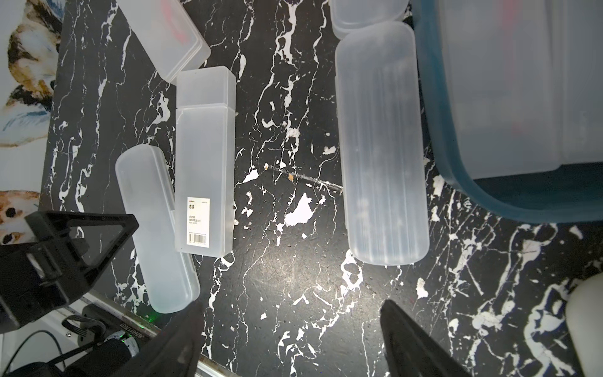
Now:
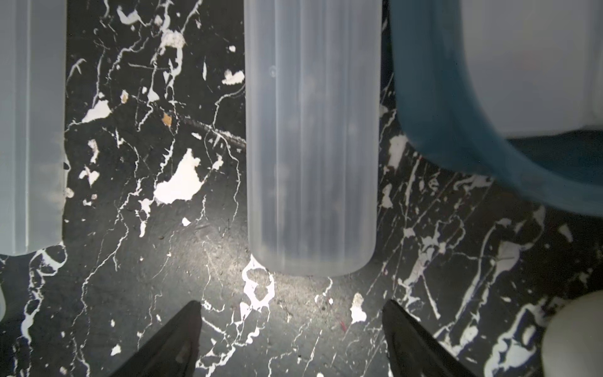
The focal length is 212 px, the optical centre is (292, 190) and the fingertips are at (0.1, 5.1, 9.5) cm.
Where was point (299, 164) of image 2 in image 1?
[375, 197]
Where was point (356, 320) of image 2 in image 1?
[421, 296]
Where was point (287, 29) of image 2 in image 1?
[362, 121]
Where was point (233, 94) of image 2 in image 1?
[330, 159]
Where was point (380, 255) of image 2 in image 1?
[434, 252]
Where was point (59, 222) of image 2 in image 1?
[231, 239]
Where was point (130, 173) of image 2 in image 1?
[270, 209]
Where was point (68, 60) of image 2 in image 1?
[235, 149]
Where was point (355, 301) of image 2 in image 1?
[419, 283]
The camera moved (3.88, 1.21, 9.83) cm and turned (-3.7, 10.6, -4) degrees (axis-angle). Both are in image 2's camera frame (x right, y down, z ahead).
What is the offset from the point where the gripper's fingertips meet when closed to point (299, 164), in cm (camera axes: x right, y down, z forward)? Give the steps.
In image 1: (375, 197)
Lens distortion: small
Corrected for the turn = (375, 197) rotated by (3.7, -10.6, 4) degrees = (332, 187)
Parallax in x = 332 - 299 = 33 px
Pixels from centre = 332 - 292 = 40 px
Depth = (focal length · move right - pixels from centre · move ahead) / parallax = (212 · 3.88 - 40 · 9.83) / 33 = (822.56 - 393.2) / 33 = 429.36 / 33 = 13.0 cm
Right of the camera = (x - centre x) · depth / focal length = (299 - 292) · 13.0 / 212 = 0.4 cm
Down from the camera = (y - centre y) · depth / focal length = (164 - 190) · 13.0 / 212 = -1.6 cm
Offset = (right, down, depth) - fingertips = (0.4, -1.6, 13.0) - (0.1, 5.1, 9.5) = (0.3, -6.7, 3.5) cm
Between the fingers? no
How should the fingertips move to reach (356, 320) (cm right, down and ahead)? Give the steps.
In image 1: (421, 296)
Lens distortion: small
Corrected for the turn = (421, 296) rotated by (3.7, -10.6, 4) degrees = (363, 278)
Parallax in y = 278 - 320 = -42 px
Pixels from centre = 278 - 190 = 88 px
Depth = (focal length · move down - pixels from centre · move ahead) / parallax = (212 · 1.21 - 88 · 9.83) / (-42) = (256.52 - 865.04) / (-42) = -608.52 / (-42) = 14.5 cm
Right of the camera ≈ 4.4 cm
Down from the camera ≈ 8.3 cm
Offset = (right, down, depth) - fingertips = (4.4, 8.3, 14.5) - (0.1, 5.1, 9.5) = (4.3, 3.2, 5.0) cm
Between the fingers? no
